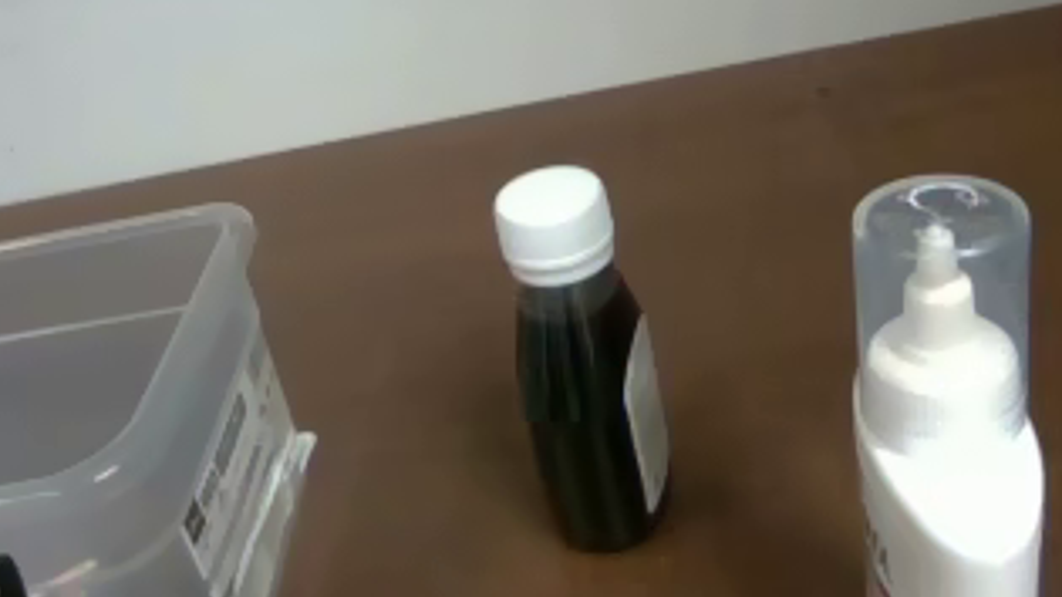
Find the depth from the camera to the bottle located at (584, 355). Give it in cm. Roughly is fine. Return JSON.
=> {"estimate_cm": 30}
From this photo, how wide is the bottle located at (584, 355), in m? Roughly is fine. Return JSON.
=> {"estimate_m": 0.04}
